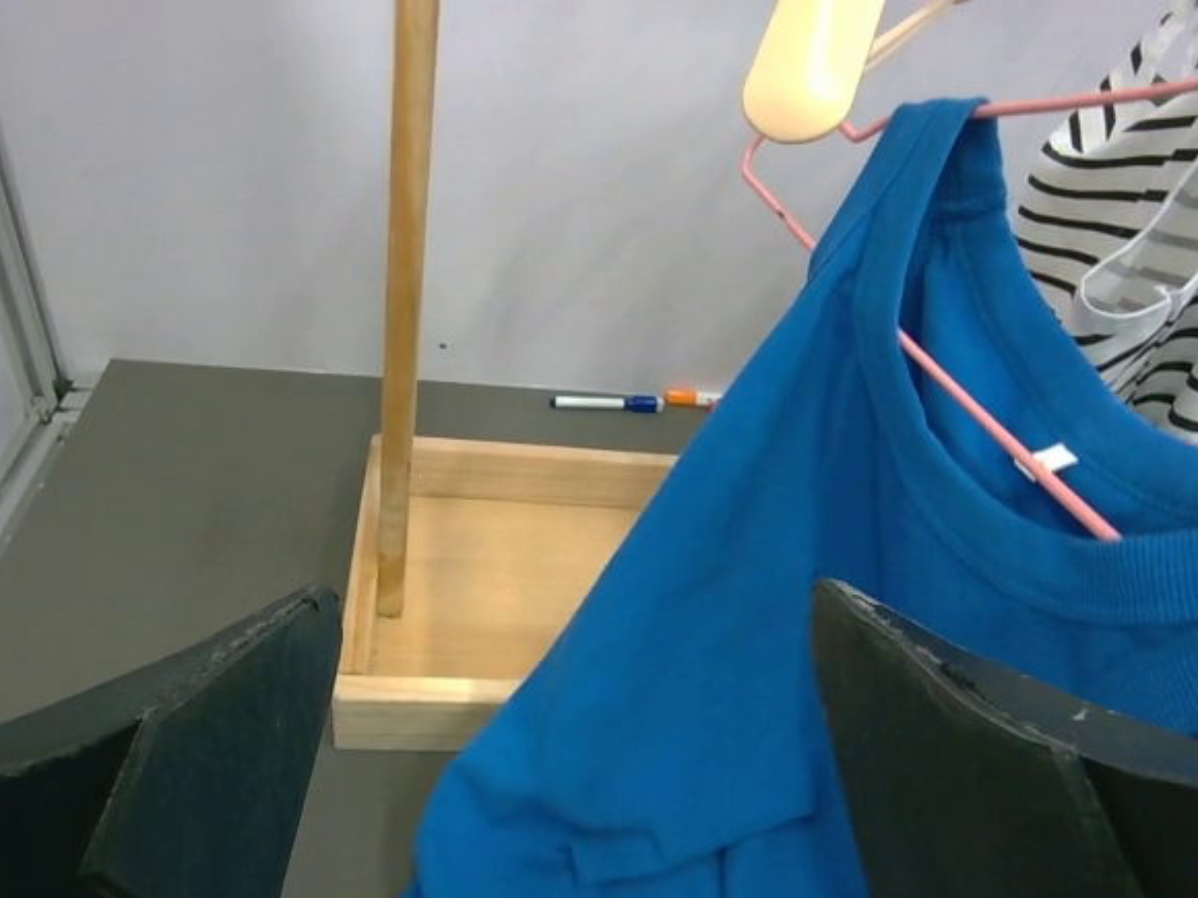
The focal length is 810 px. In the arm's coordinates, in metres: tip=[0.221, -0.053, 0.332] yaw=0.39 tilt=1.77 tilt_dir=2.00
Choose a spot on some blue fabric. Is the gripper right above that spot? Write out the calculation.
Blue fabric: at (641, 830)
Spot straight below the gripper: below the picture
Gap right in the picture ≈ 0.071 m
Gap up in the picture ≈ 0.091 m
Picture right, in the arm's axes = (cos(yaw), sin(yaw)) = (cos(0.39), sin(0.39)) = (0.925, 0.380)
Picture up, in the arm's axes = (-sin(yaw), cos(yaw)) = (-0.380, 0.925)
Move = gap right × picture right + gap up × picture up = 0.071 × (0.925, 0.380) + 0.091 × (-0.380, 0.925) = (0.031, 0.111) m
Target = tip + move = (0.221, -0.053) + (0.031, 0.111) = (0.252, 0.058) m
Length of the move = √(0.031² + 0.111²) = 0.115 m
Lined up (within 0.02 m)? 0.115 ≥ 0.02, so no
